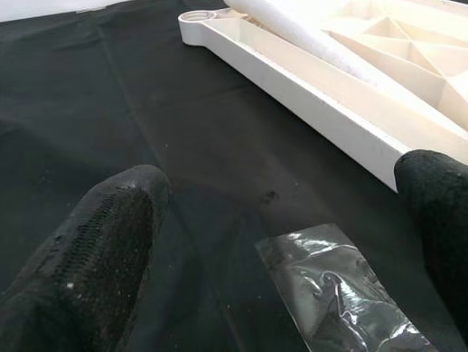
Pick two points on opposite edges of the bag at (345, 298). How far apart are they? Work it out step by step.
Physical size ≈ 5.3 cm
Edge pixels: (301, 334), (375, 275)
Apparent size = sqrt((375 - 301)^2 + (334 - 275)^2) = 95 px
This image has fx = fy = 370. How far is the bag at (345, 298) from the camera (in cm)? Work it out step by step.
Distance = focal length * physical size / apparent size = 370 * 5.3 / 95 = 20.6 cm
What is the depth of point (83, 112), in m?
0.359
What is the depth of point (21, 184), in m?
0.276
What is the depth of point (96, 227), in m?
0.067
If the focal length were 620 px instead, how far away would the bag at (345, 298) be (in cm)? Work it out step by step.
Distance = focal length * physical size / apparent size = 620 * 5.3 / 95 = 34.6 cm
